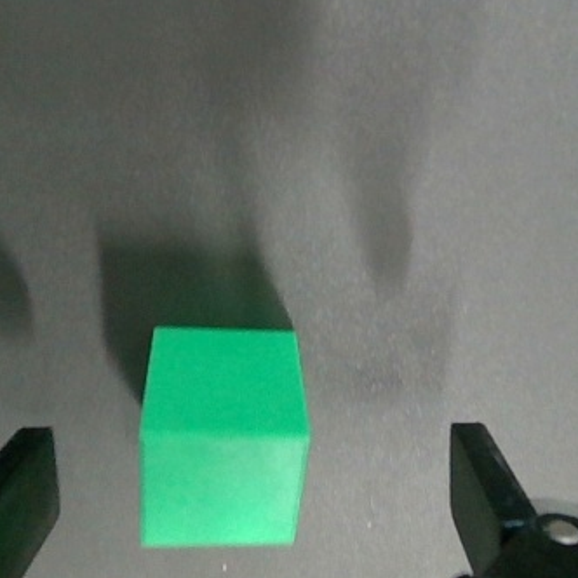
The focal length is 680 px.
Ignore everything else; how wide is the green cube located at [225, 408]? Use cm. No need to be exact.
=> 3 centimetres.
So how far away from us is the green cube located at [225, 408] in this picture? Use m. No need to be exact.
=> 0.14 metres.
